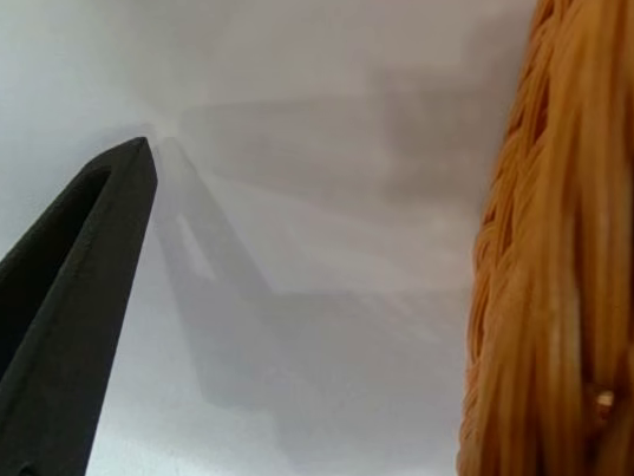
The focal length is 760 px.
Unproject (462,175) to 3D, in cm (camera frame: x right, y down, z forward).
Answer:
(2.9, -1.3, 14.9)

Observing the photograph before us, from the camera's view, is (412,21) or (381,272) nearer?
(412,21)

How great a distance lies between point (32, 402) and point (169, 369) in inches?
3.48

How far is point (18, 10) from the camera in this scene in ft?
0.403

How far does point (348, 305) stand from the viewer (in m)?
0.165

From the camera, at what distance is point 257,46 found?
0.426ft

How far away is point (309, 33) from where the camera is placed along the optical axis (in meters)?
0.129

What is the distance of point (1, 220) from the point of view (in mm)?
145

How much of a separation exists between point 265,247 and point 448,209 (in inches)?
1.48

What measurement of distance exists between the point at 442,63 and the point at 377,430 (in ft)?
0.314

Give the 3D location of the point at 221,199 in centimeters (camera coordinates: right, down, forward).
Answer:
(-1.8, -0.8, 14.6)

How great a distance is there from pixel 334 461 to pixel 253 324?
50mm

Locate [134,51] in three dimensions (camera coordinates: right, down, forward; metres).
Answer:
(-0.030, -0.031, 0.128)

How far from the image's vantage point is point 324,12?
5.00 inches

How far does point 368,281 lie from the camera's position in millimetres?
162

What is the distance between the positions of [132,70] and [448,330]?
8.9 centimetres

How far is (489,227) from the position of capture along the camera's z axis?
0.498ft

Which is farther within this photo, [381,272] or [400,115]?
[381,272]

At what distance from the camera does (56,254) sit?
9.9cm

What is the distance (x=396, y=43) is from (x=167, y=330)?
0.250 feet
